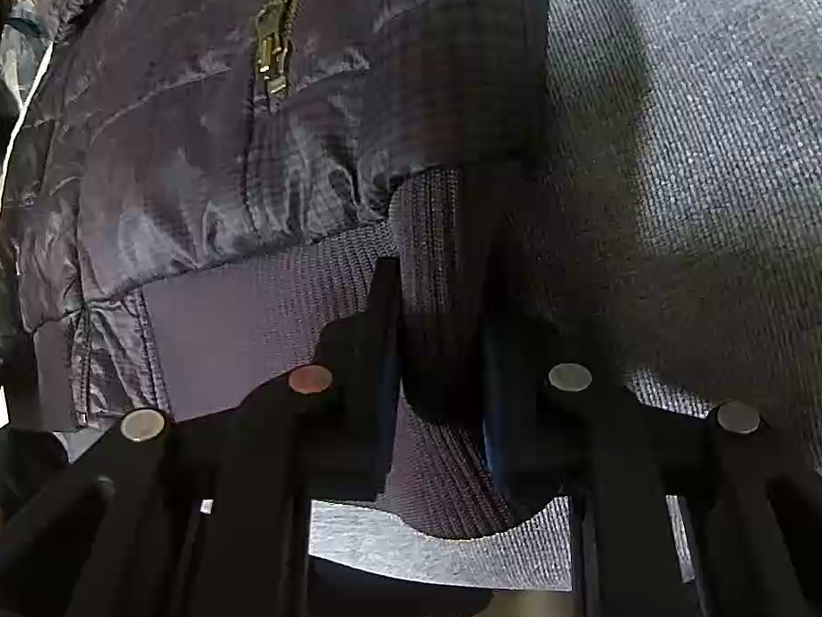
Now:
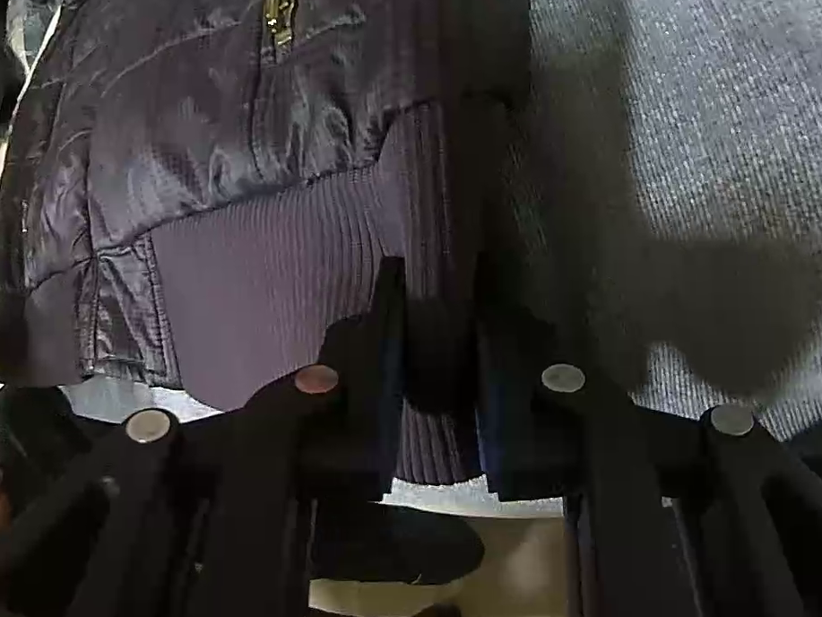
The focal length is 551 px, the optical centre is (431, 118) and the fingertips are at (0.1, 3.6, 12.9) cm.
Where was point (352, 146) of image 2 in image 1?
[360, 205]
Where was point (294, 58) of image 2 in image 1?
[289, 108]
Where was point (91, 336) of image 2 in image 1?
[84, 389]
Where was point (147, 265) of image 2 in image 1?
[139, 321]
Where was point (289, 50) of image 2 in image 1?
[284, 99]
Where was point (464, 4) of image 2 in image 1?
[478, 57]
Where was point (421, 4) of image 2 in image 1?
[431, 56]
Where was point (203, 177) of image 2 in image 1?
[196, 234]
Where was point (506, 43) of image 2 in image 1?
[521, 105]
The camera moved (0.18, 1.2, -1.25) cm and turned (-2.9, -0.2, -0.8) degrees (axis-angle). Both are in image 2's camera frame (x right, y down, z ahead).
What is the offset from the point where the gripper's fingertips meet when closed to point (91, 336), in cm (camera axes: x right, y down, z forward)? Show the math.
Match in image 1: (84, 389)
Lens distortion: too large to triangulate
Estimated depth ~ 19.7 cm
Right of the camera ~ -15.1 cm
Down from the camera ~ 9.7 cm
Offset = (right, down, depth) - fingertips = (-15.1, 9.7, 19.7) - (0.1, 3.6, 12.9) = (-15.2, 6.1, 6.8) cm
Between the fingers? no
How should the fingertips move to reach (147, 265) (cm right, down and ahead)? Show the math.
Match in image 1: (139, 321)
Lens distortion: too large to triangulate
Estimated depth ~ 18.1 cm
Right of the camera ~ -10.6 cm
Down from the camera ~ 5.5 cm
Offset = (right, down, depth) - fingertips = (-10.6, 5.5, 18.1) - (0.1, 3.6, 12.9) = (-10.7, 1.9, 5.2) cm
Between the fingers? no
